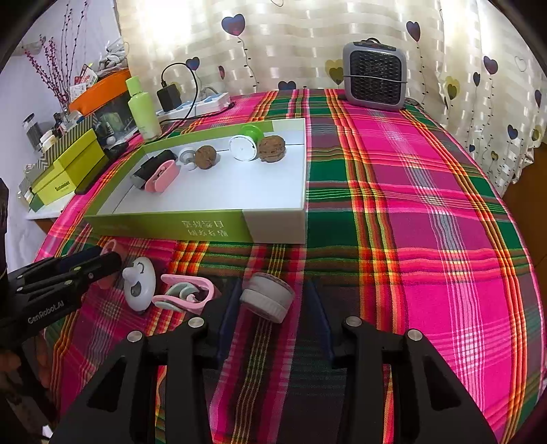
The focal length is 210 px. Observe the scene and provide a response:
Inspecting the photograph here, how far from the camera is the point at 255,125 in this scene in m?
0.223

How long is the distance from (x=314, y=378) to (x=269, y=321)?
0.044 meters

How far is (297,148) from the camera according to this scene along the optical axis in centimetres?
23.0

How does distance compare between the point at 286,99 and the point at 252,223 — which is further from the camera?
the point at 286,99

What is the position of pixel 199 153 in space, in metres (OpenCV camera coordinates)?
(-0.083, -0.087, 0.220)

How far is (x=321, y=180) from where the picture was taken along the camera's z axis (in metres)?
0.190

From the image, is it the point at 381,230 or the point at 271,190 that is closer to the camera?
the point at 381,230

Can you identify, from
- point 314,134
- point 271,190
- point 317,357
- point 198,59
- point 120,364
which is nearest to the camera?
point 120,364

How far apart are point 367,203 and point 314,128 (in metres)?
0.156

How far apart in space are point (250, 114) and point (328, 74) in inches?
11.10

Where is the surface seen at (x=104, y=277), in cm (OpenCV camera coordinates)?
(-14.9, 4.4, 14.0)

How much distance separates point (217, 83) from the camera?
0.478 metres

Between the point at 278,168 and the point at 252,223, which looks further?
the point at 278,168

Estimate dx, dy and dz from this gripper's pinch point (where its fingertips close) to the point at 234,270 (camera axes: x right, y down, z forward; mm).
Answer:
(-27, -8, 13)

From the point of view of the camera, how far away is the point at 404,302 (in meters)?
0.106

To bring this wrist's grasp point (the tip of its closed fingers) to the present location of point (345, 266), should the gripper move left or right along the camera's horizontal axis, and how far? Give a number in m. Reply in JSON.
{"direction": "right", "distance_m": 0.047}

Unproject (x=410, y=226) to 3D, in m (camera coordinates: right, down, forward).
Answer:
(0.110, -0.002, 0.141)

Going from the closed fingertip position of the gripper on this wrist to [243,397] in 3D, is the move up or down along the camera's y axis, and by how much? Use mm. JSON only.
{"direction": "down", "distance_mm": 56}

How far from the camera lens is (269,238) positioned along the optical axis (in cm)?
14.7

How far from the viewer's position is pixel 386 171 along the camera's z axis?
187mm

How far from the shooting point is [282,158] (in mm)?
219

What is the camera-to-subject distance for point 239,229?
14.2 cm

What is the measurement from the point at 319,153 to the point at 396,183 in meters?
0.090

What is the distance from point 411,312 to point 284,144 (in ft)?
0.628

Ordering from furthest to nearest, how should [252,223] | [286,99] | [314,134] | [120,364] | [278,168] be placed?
1. [286,99]
2. [314,134]
3. [278,168]
4. [252,223]
5. [120,364]

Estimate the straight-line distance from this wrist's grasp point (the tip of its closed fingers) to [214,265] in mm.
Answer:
47

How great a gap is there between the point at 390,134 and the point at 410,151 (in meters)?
0.050
